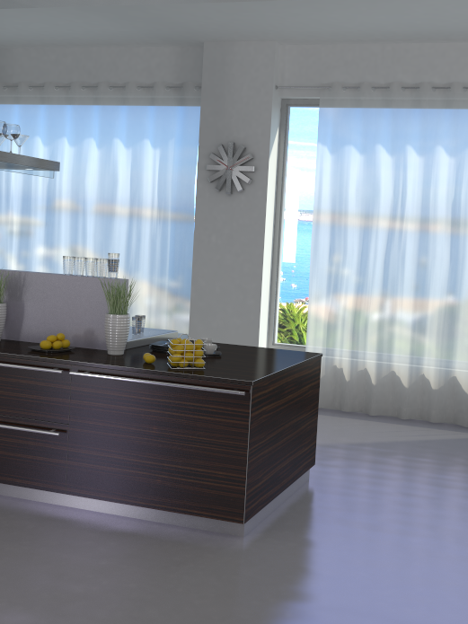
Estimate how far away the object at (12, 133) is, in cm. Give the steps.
Edge pixels: (11, 124), (11, 142)
Actual span ≈ 13.7 cm
Span in the image = 142 - 124 = 18 px
Focal length ≈ 800 px
Distance = focal length × actual span / span in the image = 800 × 13.7 / 18 = 608.9 cm
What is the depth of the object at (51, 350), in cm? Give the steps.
Edge pixels: (29, 348), (74, 350)
Actual span ≈ 27.3 cm
Span in the image = √((74 - 29)² + (350 - 348)²) = 45 px
Distance = focal length × actual span / span in the image = 800 × 27.3 / 45 = 485.3 cm
